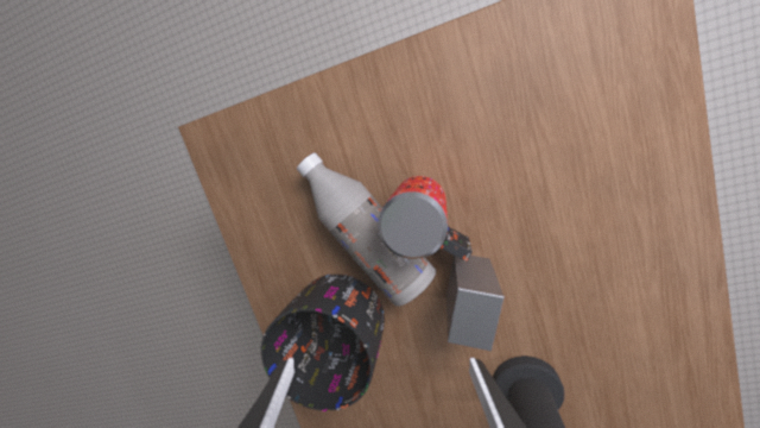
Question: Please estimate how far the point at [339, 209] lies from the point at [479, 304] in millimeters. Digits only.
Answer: 180

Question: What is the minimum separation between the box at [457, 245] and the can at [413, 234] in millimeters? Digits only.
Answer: 12

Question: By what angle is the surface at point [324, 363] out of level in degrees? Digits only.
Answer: 87

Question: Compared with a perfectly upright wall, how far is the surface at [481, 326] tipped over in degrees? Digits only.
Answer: 90

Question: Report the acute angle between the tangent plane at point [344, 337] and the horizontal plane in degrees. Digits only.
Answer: 0

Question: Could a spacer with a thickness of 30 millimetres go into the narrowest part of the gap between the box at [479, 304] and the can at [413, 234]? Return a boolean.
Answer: true

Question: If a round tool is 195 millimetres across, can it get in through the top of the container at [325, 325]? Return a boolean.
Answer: false

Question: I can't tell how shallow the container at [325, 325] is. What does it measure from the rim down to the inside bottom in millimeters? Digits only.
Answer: 99

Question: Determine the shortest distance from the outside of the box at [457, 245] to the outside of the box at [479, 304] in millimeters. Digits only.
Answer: 11

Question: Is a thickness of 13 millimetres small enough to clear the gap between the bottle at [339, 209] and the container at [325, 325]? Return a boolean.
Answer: true

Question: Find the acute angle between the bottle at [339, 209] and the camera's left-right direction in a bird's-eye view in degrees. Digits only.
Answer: 49

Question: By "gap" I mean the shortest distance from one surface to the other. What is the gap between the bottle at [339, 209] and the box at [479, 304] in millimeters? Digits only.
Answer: 21

